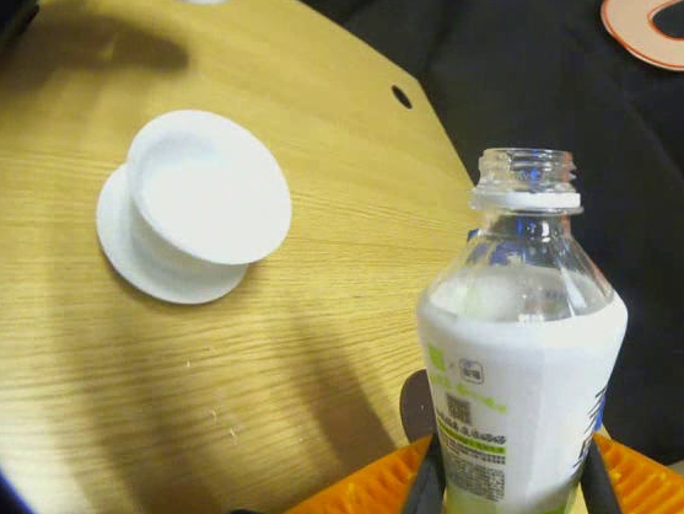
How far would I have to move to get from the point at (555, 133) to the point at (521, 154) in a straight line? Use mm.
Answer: About 473 millimeters
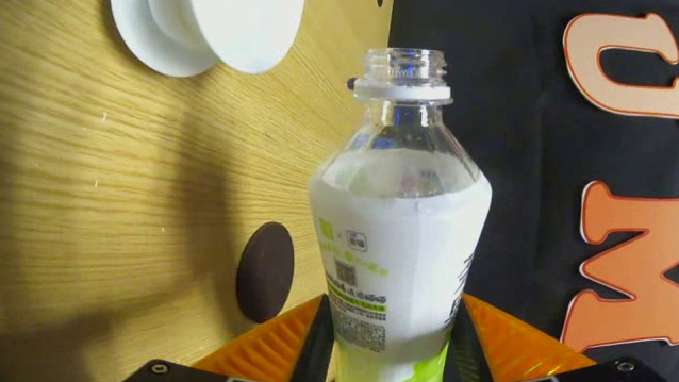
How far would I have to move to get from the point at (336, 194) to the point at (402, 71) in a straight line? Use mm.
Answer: About 40 millimeters
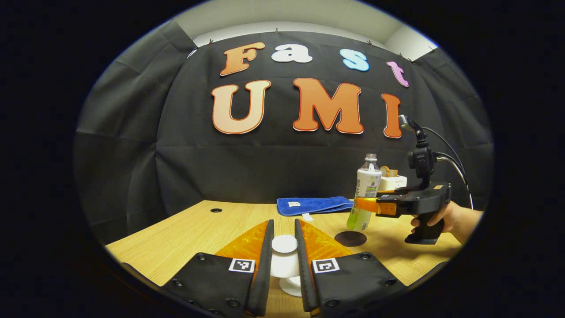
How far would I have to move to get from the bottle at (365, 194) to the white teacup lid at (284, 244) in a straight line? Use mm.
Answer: About 246 millimeters
